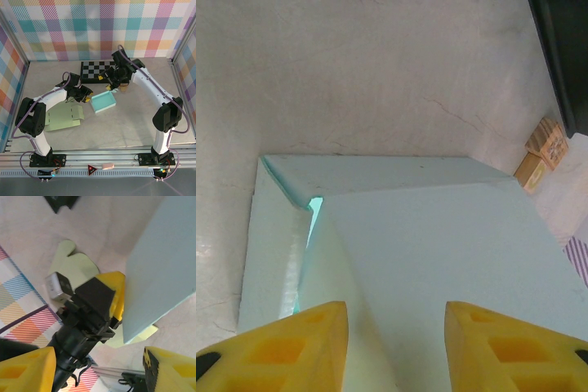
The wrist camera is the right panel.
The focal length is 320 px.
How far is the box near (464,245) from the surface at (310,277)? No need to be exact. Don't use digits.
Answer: sixty-three millimetres
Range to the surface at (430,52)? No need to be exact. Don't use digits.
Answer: one hundred fifty-nine millimetres
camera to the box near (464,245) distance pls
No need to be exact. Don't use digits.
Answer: one hundred thirty-four millimetres
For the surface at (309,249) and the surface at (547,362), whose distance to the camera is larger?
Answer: the surface at (309,249)
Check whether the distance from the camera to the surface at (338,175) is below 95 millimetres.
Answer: no
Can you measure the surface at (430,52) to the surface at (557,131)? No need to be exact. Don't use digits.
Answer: one hundred seventy millimetres
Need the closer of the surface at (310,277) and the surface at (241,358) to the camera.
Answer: the surface at (241,358)
